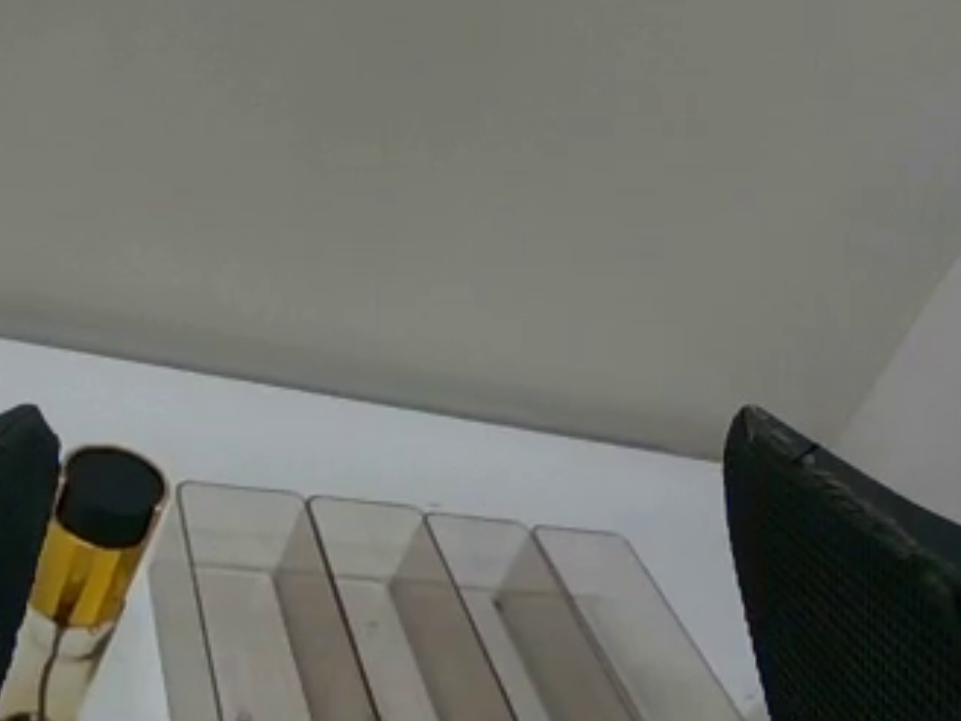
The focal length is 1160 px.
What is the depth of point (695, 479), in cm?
103.8
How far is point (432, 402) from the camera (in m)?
0.976
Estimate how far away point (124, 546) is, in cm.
43.9
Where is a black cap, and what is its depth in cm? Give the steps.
Position in the image: (112, 493)
Opposite edges: (101, 546), (121, 449)
Apparent size = √((121 − 101)² + (546 − 449)²) = 99 px
True size ≈ 3.8 cm
Distance from the camera = focal length × true size ÷ apparent size = 1160 × 3.8 ÷ 99 = 44.5 cm
